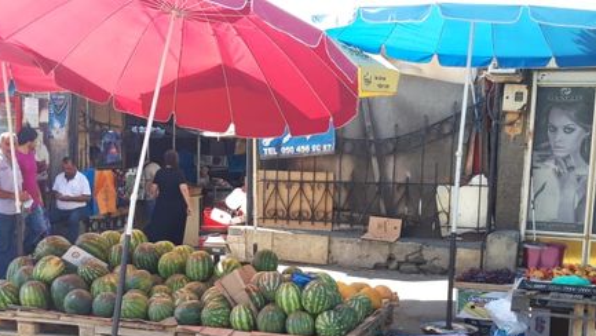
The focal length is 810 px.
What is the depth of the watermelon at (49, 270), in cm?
711.7
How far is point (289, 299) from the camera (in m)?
6.434
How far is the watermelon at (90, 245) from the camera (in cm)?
766.0
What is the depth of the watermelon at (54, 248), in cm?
752.3
